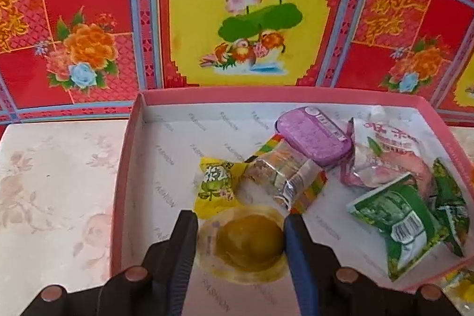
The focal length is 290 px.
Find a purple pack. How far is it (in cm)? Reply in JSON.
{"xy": [314, 135], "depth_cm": 21.8}
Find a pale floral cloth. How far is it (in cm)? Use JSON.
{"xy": [39, 201], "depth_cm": 17.2}
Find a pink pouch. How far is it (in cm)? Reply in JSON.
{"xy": [386, 158], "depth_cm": 19.5}
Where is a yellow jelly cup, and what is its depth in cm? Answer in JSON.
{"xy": [248, 243], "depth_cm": 11.5}
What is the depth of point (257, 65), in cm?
21.9
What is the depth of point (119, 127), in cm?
23.0
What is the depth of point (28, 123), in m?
0.223
